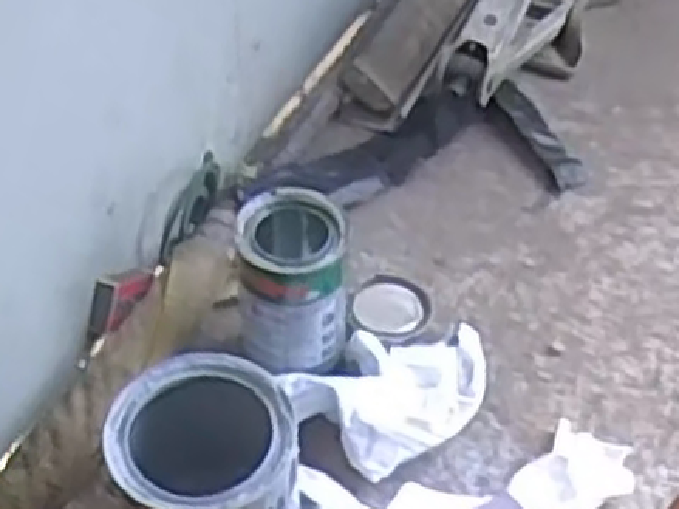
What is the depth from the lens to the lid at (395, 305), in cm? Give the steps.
Edge pixels: (350, 309), (431, 309)
Physical size across the line of sight ≈ 5.9 cm
Size in pixels = 431 - 350 = 81 px
Focal length ≈ 1170 px
Distance from the camera = focal length × physical size / size in pixels = 1170 × 5.9 / 81 = 85.2 cm
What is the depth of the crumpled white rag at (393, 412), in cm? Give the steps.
Edge pixels: (295, 419), (464, 322)
Physical size across the line of sight ≈ 13.2 cm
Size in pixels = √((464 - 295)² + (419 - 322)²) = 195 px
Distance from the camera = focal length × physical size / size in pixels = 1170 × 13.2 / 195 = 79.2 cm
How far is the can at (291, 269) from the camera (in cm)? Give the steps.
Edge pixels: (291, 186), (290, 372)
Physical size across the line of sight ≈ 12.5 cm
Size in pixels = √((291 - 290)² + (372 - 186)²) = 186 px
Distance from the camera = focal length × physical size / size in pixels = 1170 × 12.5 / 186 = 78.6 cm
